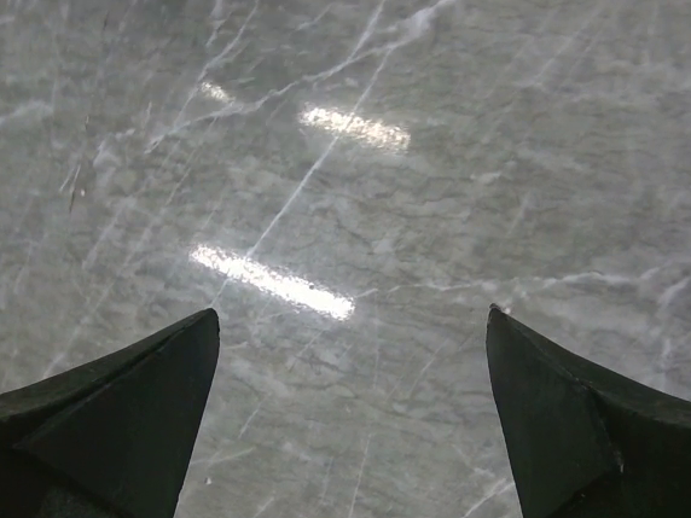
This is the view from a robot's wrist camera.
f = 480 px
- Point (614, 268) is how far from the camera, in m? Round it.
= 0.27
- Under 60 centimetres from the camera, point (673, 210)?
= Yes.
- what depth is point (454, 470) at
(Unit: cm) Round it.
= 31
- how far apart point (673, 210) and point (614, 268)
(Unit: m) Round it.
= 0.04
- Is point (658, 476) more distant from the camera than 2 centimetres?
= Yes.
